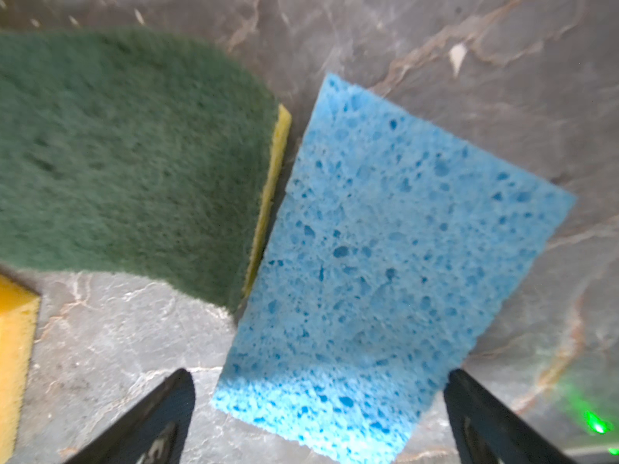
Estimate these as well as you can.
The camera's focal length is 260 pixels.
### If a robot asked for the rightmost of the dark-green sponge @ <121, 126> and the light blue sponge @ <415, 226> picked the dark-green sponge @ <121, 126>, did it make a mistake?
Yes

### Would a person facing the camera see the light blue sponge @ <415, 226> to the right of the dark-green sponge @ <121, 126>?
No

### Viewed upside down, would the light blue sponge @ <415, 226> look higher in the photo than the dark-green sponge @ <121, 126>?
Yes

